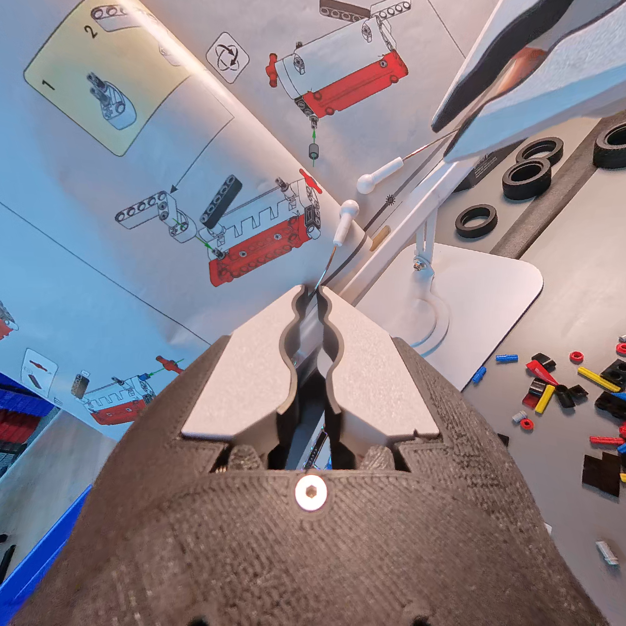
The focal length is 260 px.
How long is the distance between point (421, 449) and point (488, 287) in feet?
0.883

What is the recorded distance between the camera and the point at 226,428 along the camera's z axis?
65 mm

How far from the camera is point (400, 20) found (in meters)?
0.144

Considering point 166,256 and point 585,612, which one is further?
point 166,256

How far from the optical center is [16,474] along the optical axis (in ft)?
10.087

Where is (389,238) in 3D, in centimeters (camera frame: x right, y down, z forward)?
(4.4, -4.3, 15.2)

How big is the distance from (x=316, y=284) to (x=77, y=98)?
0.401 ft

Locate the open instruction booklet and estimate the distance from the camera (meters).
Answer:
[152,210], 0.118 meters

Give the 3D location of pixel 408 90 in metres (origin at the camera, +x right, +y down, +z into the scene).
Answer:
(0.055, -0.127, 0.150)

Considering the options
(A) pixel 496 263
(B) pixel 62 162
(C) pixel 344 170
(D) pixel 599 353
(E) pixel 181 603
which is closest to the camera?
(E) pixel 181 603

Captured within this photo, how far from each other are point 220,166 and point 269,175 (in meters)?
0.022

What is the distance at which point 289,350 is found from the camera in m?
0.105

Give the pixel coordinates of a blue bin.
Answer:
[34,575]

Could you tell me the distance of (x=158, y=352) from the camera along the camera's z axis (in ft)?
0.465

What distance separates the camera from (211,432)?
64mm

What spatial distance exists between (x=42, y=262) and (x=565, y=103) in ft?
0.731

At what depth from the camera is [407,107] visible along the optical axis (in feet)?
0.497

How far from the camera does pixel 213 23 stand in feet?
0.410

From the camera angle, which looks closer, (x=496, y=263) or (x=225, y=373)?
(x=225, y=373)
